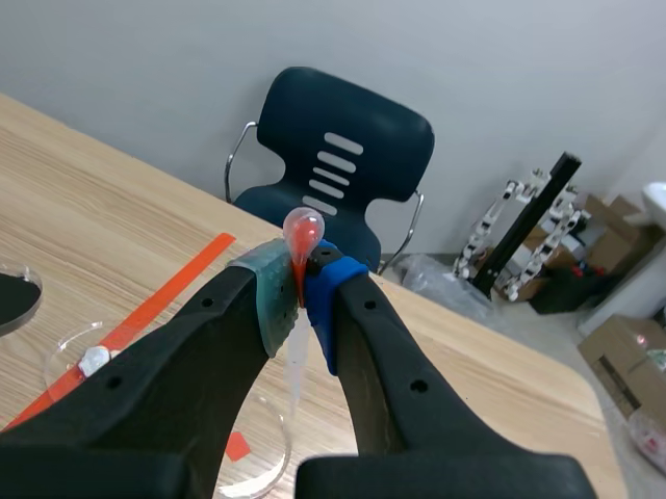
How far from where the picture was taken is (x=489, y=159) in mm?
1621

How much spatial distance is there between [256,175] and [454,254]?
1.14 metres

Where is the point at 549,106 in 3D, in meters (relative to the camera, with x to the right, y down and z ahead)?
(0.803, -0.537, 1.539)

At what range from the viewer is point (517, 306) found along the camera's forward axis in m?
2.04

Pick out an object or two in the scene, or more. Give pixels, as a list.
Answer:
- pipette (297, 359)

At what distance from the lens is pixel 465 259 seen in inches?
72.52

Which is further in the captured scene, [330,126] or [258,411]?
[330,126]

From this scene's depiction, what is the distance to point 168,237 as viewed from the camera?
493mm

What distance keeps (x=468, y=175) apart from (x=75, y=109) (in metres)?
1.34

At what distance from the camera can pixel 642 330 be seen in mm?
1910

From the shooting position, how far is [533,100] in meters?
1.49

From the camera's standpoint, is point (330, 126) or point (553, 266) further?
point (553, 266)

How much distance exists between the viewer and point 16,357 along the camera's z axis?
0.33m

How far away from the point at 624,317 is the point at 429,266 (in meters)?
0.99

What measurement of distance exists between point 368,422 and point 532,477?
1.39 inches

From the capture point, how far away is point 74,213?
0.47 metres

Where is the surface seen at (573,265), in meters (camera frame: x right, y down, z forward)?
(1.153, 0.090, 1.987)

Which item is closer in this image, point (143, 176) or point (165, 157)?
point (143, 176)
